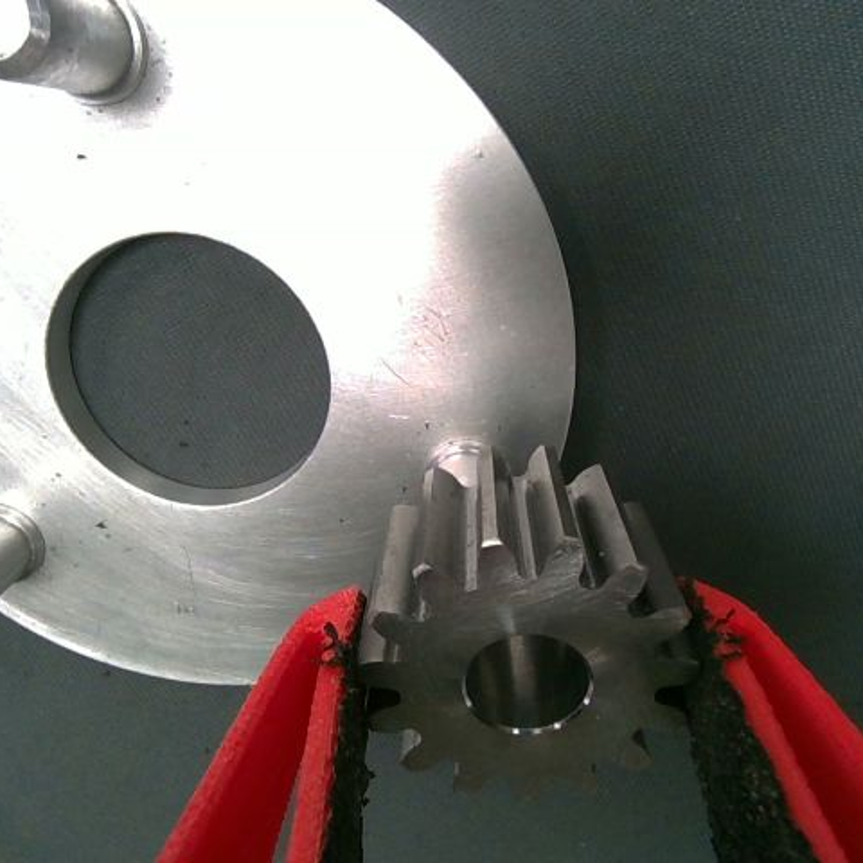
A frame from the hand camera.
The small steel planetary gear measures 1.4 in across.
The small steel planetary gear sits 3.2 in from the camera.
